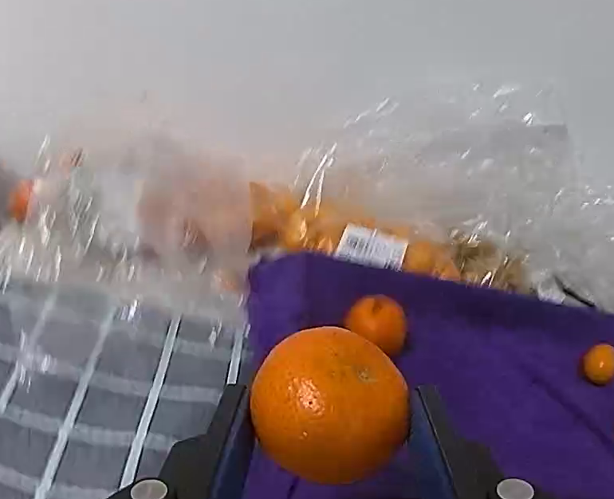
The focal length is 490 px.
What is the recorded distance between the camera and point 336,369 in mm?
105

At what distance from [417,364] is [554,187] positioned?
27.3 cm

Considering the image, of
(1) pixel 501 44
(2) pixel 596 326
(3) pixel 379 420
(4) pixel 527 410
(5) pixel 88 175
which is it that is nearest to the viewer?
(3) pixel 379 420

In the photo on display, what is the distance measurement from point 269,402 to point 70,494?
0.156m

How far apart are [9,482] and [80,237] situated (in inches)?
6.81

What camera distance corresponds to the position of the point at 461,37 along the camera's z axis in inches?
17.28

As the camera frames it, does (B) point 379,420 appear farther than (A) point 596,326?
No

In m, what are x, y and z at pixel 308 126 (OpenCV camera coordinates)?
(0.001, -0.122, 0.478)

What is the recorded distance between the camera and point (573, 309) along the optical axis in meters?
0.383

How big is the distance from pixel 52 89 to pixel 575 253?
0.579 m

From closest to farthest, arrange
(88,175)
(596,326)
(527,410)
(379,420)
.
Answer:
(379,420)
(527,410)
(88,175)
(596,326)

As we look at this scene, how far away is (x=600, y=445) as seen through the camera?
281 millimetres

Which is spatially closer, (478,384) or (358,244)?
(478,384)

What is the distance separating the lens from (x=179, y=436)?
23.4cm

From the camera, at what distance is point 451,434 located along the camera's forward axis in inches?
3.63

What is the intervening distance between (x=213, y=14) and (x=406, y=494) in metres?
0.427

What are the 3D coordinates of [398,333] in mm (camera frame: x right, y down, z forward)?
(60, 55, 316)

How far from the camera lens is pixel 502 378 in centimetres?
33.2

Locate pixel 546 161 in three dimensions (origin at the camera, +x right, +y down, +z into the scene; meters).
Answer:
(0.254, -0.097, 0.475)

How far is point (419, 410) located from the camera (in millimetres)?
104

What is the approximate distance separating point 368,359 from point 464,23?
43.1 cm

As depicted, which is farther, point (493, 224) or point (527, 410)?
point (493, 224)

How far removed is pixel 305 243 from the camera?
0.424 metres
